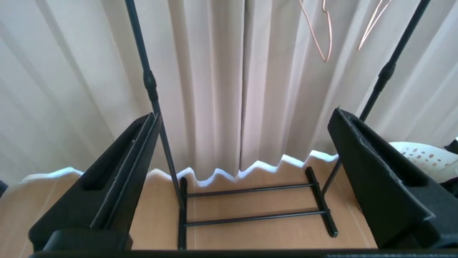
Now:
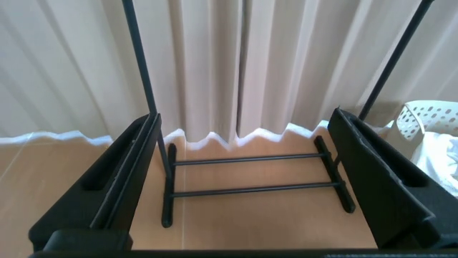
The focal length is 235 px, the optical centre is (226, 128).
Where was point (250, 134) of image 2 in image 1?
[250, 167]
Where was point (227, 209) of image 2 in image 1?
[232, 237]
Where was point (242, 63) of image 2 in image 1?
[241, 118]
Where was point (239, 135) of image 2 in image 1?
[241, 168]
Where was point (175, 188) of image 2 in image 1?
[187, 218]
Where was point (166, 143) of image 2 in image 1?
[178, 177]
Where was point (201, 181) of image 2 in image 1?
[209, 212]
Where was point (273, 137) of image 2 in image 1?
[270, 168]
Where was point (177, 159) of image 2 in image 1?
[188, 192]
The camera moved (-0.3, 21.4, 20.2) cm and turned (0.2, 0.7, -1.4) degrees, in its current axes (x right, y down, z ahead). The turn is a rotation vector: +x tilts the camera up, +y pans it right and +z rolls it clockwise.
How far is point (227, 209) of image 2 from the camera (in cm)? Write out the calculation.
Match in image 1: (232, 237)
Lens distortion: small
Corrected for the turn = (232, 237) rotated by (-0.2, -0.7, 1.4) degrees = (226, 238)
Parallax in y = 238 - 209 = 29 px
Pixels from centre = 238 - 128 = 110 px
Depth = (focal length * move down - pixels from centre * move ahead) / parallax = (235 * 21.4 - 110 * 20.2) / 29 = (5029 - 2222) / 29 = 2807 / 29 = 96.8 cm
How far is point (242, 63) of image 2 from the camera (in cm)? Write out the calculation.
Match in image 1: (241, 118)
Lens distortion: small
Corrected for the turn = (241, 118) rotated by (-0.2, -0.7, 1.4) degrees = (238, 119)
Parallax in y = 119 - 63 = 56 px
Pixels from centre = 119 - 128 = -9 px
Depth = (focal length * move down - pixels from centre * move ahead) / parallax = (235 * 21.4 - (-9) * 20.2) / 56 = (5029 - (-181.8)) / 56 = 5210.8 / 56 = 93.0 cm
